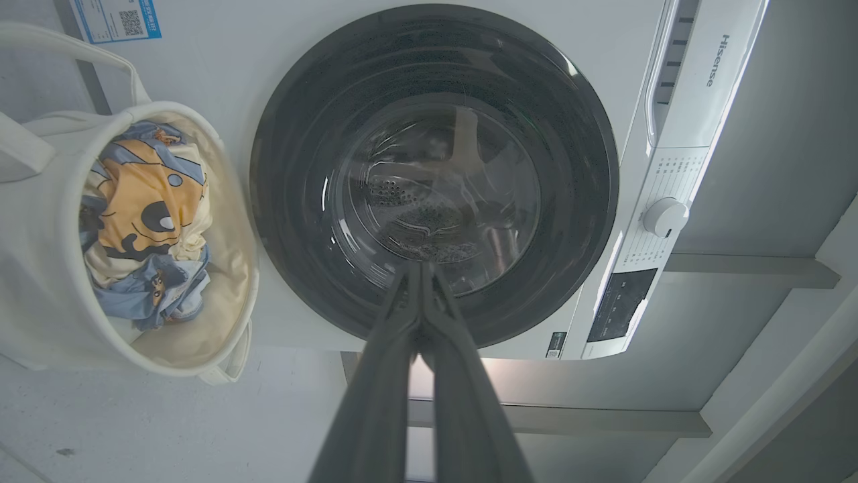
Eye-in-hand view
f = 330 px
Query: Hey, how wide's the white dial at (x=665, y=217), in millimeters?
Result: Approx. 55 mm.
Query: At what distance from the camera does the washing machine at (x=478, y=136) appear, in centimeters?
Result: Approx. 44.7 cm.
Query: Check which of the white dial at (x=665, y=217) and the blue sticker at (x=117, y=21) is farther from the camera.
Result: The white dial.
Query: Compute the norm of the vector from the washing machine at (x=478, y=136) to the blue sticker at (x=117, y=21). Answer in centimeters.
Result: Approx. 46.3 cm.
